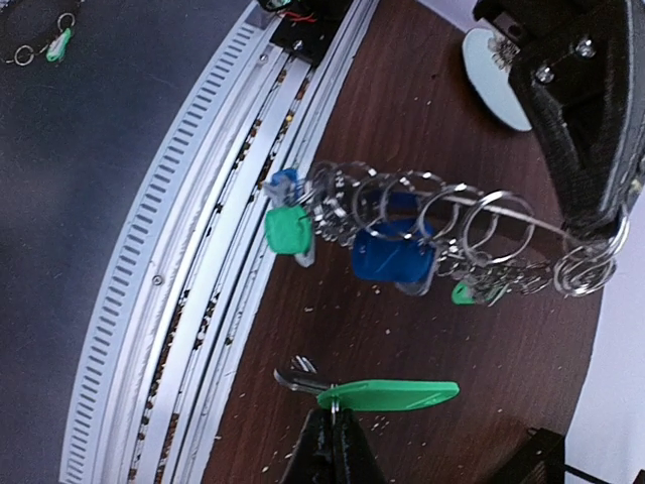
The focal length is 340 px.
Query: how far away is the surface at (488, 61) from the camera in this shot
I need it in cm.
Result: Roughly 48.7 centimetres from the viewpoint.
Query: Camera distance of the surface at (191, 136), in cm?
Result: Looks like 32.9 centimetres.
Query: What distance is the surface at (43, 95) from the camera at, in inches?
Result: 10.6 inches, roughly.
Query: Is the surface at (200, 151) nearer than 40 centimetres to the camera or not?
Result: Yes
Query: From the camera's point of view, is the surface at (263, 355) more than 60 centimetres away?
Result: No
